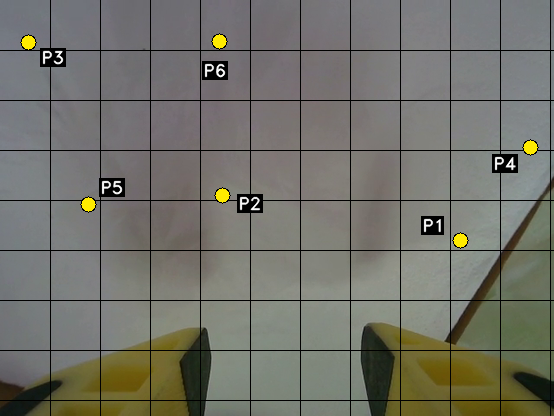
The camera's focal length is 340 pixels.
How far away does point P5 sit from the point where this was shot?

10.2 centimeters

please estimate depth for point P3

8.8 centimeters

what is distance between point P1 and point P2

7.1 centimeters

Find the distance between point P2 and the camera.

9.8 centimeters

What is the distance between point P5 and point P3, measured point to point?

4.5 centimeters

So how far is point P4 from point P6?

8.7 centimeters

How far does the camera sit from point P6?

8.5 centimeters

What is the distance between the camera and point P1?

9.8 centimeters

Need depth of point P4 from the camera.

9.0 centimeters

